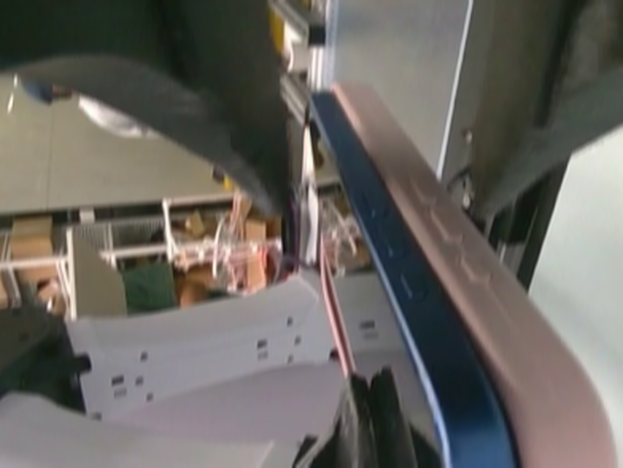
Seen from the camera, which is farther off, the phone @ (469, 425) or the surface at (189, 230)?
the surface at (189, 230)

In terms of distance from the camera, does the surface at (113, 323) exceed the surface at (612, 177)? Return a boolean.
true

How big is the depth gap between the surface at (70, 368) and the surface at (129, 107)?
33.0 centimetres

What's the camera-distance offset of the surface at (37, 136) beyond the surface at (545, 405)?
479.1 centimetres

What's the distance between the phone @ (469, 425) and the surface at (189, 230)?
451.2 centimetres

